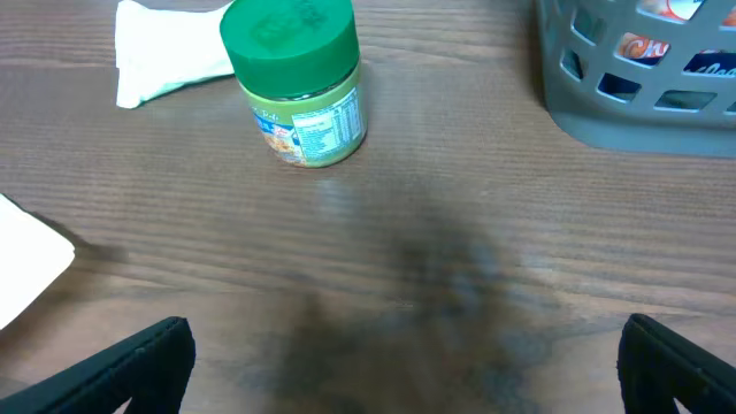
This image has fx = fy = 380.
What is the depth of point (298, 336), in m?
0.184
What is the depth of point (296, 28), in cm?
17.9
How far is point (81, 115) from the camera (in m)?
0.277
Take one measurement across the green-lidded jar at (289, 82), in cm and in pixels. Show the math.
Real size ≈ 6.2 cm
Edges: (241, 87), (361, 75)
Apparent size = sqrt((361 - 241)^2 + (87 - 75)^2) = 121 px
